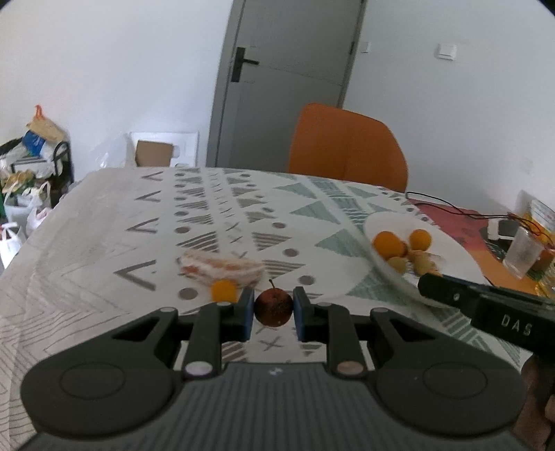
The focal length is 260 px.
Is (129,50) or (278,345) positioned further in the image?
(129,50)

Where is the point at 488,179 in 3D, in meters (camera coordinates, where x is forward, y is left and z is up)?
(0.712, -0.802, 0.197)

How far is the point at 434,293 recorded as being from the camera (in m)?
0.16

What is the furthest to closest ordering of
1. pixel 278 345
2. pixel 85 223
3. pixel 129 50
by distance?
pixel 129 50
pixel 85 223
pixel 278 345

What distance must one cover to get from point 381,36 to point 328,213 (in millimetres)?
1525

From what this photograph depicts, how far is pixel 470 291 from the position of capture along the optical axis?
12.5 cm

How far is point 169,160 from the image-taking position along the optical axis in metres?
1.51

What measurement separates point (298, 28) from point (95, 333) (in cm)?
180.8

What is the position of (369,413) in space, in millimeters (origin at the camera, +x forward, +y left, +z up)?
(42, -20, -39)

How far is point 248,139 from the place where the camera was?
5.362 ft

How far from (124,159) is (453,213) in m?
1.60

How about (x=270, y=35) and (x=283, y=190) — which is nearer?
(x=283, y=190)

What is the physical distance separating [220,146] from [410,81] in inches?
48.18

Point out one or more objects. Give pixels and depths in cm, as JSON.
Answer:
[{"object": "small orange", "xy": [224, 290], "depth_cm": 21.9}, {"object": "small red apple", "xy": [273, 307], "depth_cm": 13.1}, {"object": "peeled segment", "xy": [222, 265], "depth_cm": 24.4}]

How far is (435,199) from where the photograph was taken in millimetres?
716

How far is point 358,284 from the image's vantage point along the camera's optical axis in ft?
0.93

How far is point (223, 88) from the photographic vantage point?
1.40 meters

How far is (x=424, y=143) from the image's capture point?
3.337 ft
